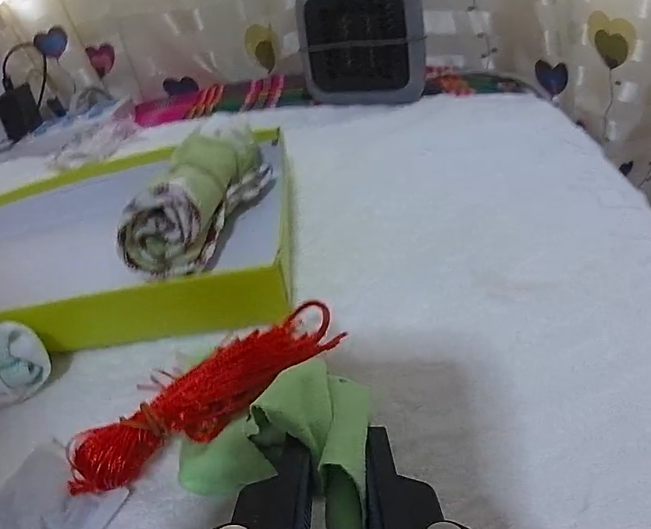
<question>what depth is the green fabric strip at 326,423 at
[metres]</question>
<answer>Roughly 0.106 m.</answer>
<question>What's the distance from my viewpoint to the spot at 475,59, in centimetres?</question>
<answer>55.9 cm, roughly.</answer>
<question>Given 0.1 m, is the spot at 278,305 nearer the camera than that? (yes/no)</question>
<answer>No</answer>
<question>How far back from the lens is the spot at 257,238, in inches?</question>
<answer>About 10.4 in from the camera.</answer>
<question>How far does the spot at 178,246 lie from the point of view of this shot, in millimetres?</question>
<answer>About 225 mm.</answer>
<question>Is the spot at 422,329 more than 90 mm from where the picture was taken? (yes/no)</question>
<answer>Yes</answer>
